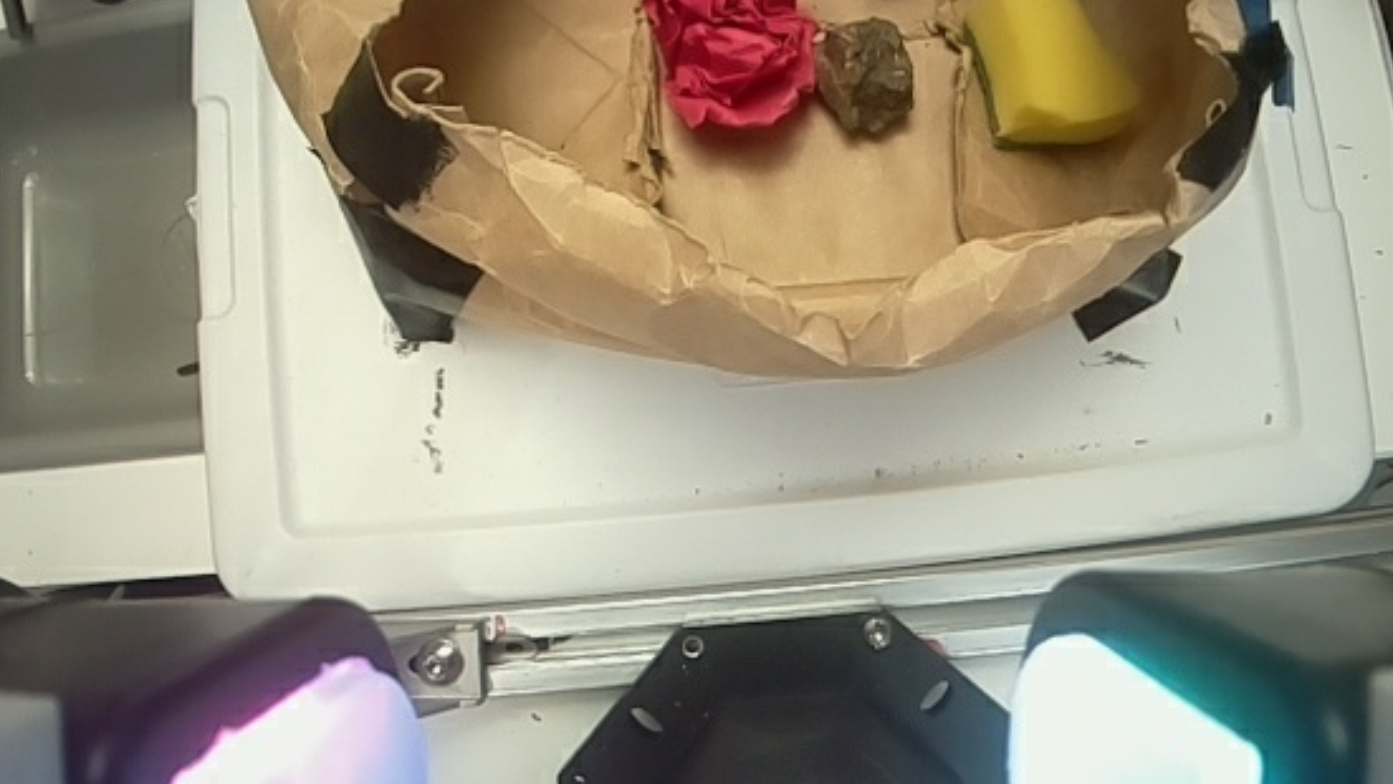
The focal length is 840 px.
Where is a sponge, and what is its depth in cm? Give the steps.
Pixel: (1058, 89)
Edges: (981, 76), (1101, 43)
Apparent size = √((1101 - 981)² + (76 - 43)²) = 124 px
Actual size ≈ 3.8 cm
Depth = focal length × actual size / apparent size = 840 × 3.8 / 124 = 25.7 cm
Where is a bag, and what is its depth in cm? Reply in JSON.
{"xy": [529, 193], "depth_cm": 16.9}
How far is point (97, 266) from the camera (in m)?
0.389
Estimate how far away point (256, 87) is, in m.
0.308
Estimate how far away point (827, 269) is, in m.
0.288
